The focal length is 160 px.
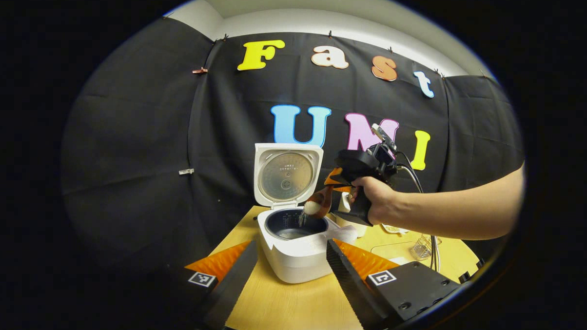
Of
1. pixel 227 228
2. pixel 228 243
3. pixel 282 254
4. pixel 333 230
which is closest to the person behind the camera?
pixel 282 254

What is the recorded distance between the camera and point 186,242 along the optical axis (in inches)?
27.59

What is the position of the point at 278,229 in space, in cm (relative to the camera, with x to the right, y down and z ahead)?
(-5.6, 27.1, 53.4)

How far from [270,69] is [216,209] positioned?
1.039 metres

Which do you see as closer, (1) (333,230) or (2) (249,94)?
(1) (333,230)

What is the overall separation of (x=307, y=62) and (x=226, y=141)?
28.01 inches

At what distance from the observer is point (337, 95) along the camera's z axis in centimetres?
77.7

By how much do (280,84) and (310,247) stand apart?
0.871m

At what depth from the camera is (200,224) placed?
2.748 feet

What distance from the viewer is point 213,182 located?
863mm

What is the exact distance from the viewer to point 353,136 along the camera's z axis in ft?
2.682

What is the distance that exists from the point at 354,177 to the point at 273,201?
338 mm

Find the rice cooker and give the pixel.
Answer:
(294, 239)

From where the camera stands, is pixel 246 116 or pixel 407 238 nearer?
pixel 407 238

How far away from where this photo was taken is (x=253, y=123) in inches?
32.33

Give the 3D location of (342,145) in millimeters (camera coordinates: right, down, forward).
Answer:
(269, -124, 832)

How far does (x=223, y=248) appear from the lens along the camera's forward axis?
1.419 ft

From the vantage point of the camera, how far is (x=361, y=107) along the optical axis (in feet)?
2.574
